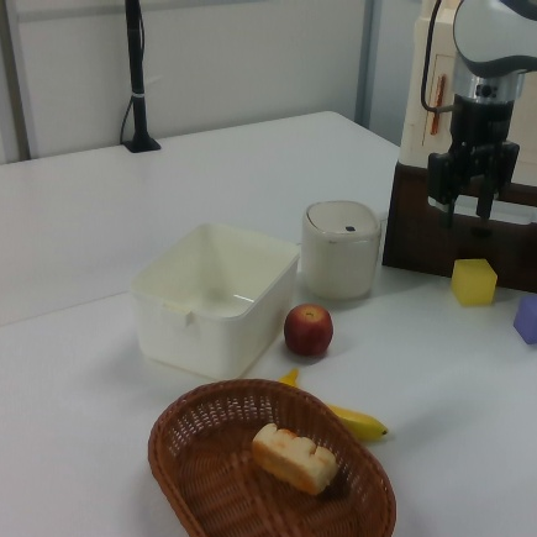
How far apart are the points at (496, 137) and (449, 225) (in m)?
0.131
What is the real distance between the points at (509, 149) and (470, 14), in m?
0.282
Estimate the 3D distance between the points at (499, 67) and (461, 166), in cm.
20.9
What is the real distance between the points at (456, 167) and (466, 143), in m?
0.037
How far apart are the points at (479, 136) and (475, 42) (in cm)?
18.3
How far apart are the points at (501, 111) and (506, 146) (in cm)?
9.0
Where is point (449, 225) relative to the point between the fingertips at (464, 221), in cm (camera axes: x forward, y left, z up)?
-3.0, 2.4, -0.8
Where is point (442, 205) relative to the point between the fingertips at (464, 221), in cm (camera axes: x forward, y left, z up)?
-3.6, 3.5, 1.7
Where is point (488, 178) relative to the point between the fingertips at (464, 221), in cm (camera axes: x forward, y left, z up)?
-2.4, -2.8, 5.5
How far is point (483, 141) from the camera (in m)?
0.929
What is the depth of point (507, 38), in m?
0.733
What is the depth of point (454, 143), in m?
0.949
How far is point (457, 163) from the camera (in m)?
0.954
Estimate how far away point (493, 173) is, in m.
0.987
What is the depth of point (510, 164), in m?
1.007
